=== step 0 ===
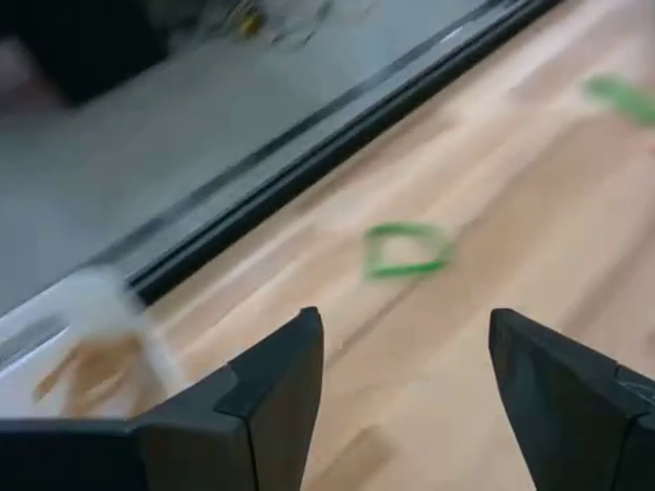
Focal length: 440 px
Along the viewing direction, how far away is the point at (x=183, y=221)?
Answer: 1.63 m
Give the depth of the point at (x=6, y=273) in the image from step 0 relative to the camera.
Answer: 1.66 m
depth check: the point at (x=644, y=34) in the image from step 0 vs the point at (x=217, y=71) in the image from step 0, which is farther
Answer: the point at (x=217, y=71) in the image from step 0
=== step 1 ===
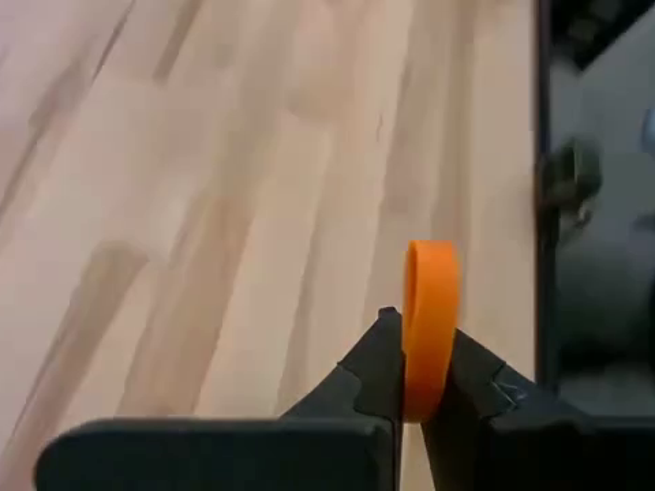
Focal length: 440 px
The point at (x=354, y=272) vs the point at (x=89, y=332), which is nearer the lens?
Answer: the point at (x=89, y=332)
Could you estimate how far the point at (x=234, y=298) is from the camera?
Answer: 0.29 m
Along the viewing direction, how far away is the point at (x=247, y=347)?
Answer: 0.28 m
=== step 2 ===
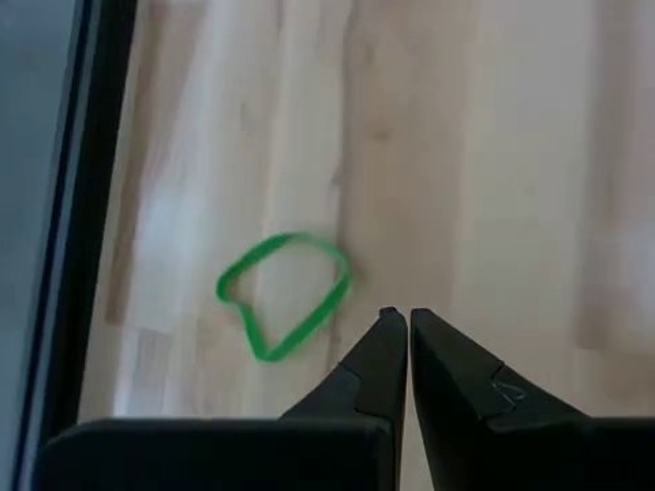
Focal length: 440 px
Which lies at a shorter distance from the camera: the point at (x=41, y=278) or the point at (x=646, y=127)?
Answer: the point at (x=646, y=127)
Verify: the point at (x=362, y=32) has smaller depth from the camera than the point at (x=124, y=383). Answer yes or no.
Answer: yes
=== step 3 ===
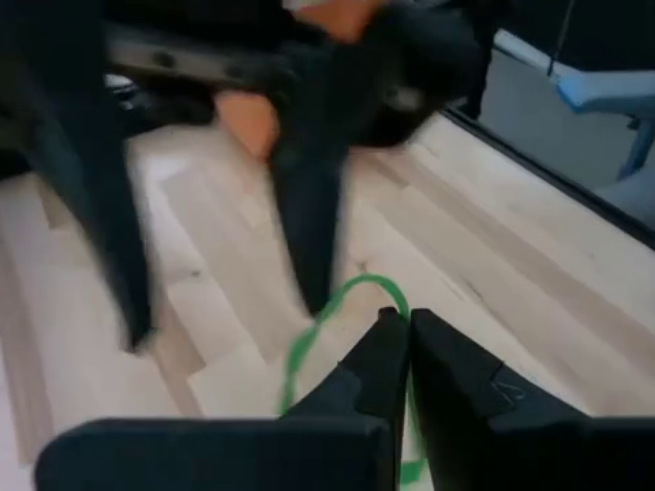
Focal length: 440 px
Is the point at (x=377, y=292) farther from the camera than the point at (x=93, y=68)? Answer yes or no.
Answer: yes
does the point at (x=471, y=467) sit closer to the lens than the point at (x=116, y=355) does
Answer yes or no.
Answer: yes
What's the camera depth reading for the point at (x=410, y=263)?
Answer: 0.31 m
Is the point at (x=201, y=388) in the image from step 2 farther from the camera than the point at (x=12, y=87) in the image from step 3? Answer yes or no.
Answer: yes
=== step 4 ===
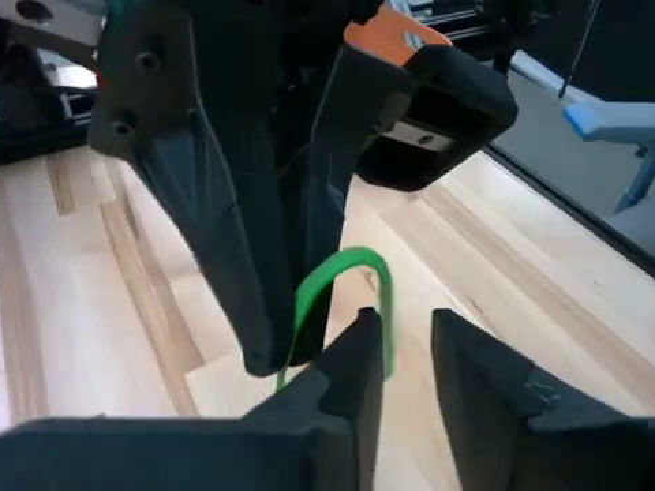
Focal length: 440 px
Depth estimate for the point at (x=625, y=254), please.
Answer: 0.32 m
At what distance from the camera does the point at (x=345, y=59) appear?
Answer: 0.11 m
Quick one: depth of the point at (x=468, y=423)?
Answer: 0.08 m
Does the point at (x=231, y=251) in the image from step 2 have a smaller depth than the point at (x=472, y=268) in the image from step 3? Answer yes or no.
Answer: yes
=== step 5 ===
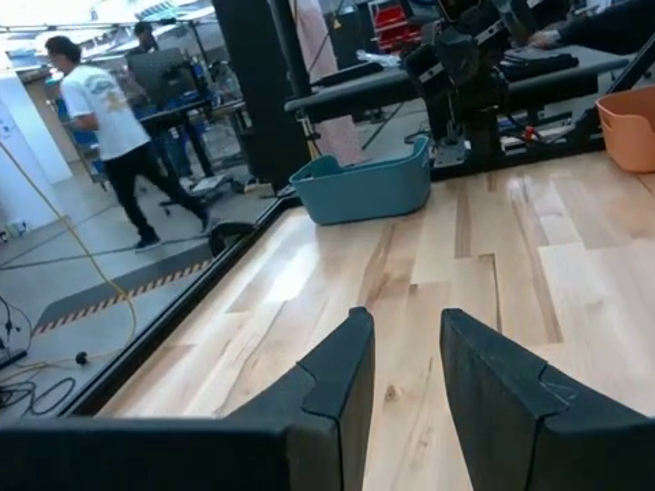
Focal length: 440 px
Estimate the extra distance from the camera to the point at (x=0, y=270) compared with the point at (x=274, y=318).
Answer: 3.88 m
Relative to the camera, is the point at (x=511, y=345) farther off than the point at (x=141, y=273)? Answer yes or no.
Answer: no
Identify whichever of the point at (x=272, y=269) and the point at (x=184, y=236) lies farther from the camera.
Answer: the point at (x=184, y=236)
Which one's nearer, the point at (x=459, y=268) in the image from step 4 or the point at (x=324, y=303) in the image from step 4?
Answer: the point at (x=324, y=303) in the image from step 4
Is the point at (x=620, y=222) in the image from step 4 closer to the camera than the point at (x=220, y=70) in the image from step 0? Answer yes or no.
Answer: yes
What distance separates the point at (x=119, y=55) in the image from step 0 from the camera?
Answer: 2.26 m
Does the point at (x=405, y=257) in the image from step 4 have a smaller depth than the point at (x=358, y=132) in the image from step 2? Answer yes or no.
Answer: no
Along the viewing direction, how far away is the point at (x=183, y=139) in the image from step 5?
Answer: 4.79 m
